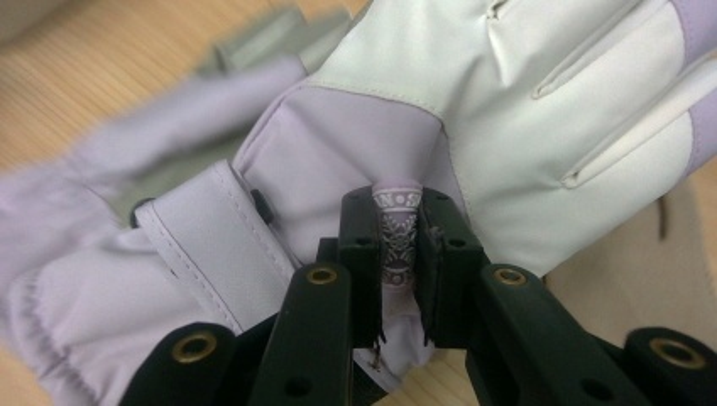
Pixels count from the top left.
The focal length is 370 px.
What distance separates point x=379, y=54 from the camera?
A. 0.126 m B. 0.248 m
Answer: A.
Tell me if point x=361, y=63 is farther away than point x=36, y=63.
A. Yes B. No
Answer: B.
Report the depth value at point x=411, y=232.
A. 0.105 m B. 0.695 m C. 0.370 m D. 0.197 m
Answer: A.
